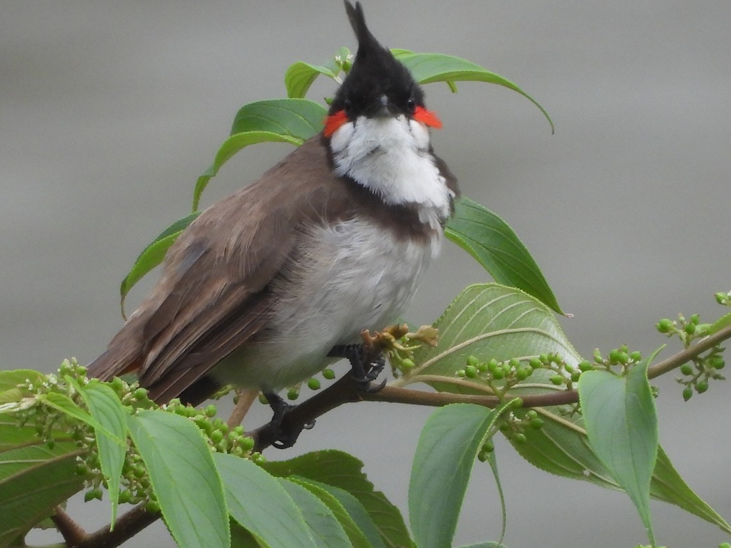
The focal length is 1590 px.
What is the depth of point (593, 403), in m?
0.387
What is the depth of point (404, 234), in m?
0.597
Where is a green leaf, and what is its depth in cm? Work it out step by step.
Location: (622, 430)
Edges: (610, 373), (654, 544)
Size in pixels = sqrt((654 - 610)^2 + (544 - 373)^2) = 177 px
True size ≈ 4.2 cm
Depth = focal length * true size / size in pixels = 1590 * 4.2 / 177 = 37.7 cm
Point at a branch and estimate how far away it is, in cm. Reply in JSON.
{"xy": [442, 399], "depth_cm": 43.7}
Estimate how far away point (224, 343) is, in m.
0.556
